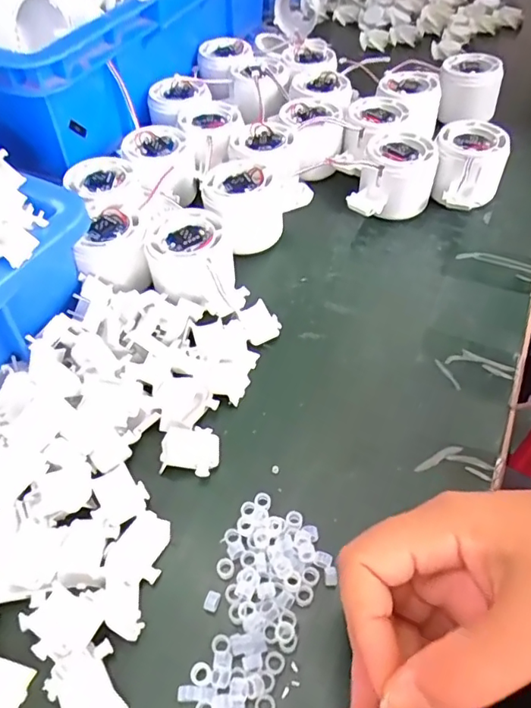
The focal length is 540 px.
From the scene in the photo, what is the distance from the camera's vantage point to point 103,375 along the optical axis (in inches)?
12.47

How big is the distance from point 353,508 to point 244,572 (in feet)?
0.221

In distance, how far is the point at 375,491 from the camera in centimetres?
29.1

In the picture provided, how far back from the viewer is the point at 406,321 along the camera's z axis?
1.203 ft

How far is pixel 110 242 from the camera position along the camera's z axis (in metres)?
0.354

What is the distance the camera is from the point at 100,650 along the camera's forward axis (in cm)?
24.1

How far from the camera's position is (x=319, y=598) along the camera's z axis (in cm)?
25.7

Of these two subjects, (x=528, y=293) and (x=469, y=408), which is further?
(x=528, y=293)

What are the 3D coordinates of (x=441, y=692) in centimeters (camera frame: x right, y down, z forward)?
(5.8, 11.1, 17.5)

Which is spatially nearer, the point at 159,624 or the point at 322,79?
the point at 159,624

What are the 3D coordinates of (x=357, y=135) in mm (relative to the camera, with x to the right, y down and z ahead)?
(78, -186, 454)

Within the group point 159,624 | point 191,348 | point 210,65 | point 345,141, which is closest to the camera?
point 159,624

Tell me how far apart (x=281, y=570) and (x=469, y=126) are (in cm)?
37.5

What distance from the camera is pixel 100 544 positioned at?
0.271 meters

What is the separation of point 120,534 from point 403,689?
154 millimetres

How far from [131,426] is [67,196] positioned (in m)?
0.149

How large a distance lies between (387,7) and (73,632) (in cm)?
75.5

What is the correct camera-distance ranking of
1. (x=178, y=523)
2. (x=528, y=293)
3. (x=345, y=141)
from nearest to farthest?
(x=178, y=523) → (x=528, y=293) → (x=345, y=141)

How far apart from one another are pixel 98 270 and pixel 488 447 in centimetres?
27.1

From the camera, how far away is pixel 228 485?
0.296 metres

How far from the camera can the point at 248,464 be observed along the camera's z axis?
305mm

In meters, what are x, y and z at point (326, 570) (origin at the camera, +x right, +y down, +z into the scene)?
(0.030, 0.106, 0.262)

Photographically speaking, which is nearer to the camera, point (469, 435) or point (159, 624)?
point (159, 624)
